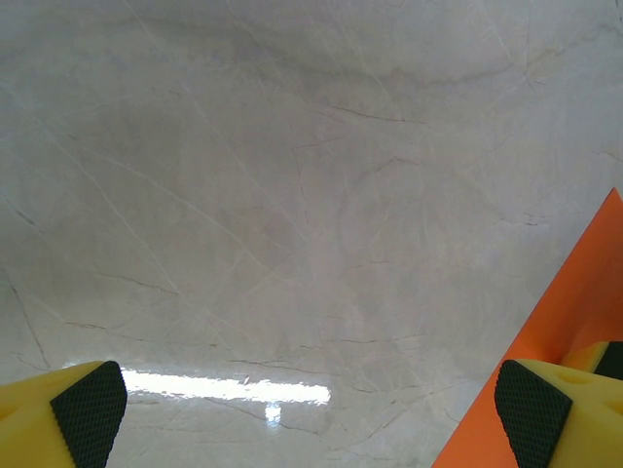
For the fingers to line up with the orange sheet near (578,312), the hand should shift sixteen centimetres to the right.
